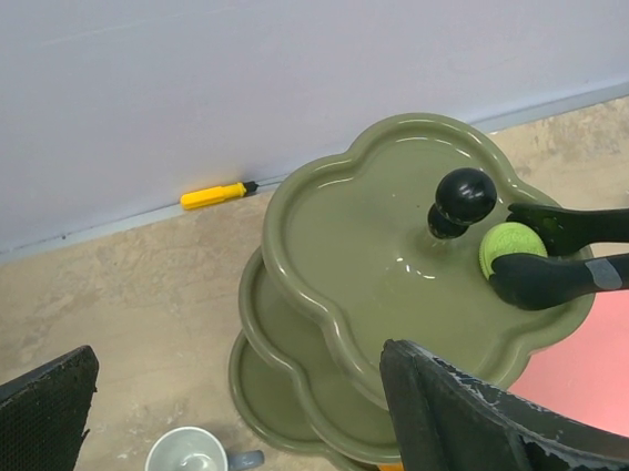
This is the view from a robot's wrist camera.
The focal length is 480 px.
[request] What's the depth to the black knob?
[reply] Approx. 23.7 centimetres
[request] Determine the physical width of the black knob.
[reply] Approx. 2.6 centimetres
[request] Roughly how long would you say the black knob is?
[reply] Approx. 4.2 centimetres
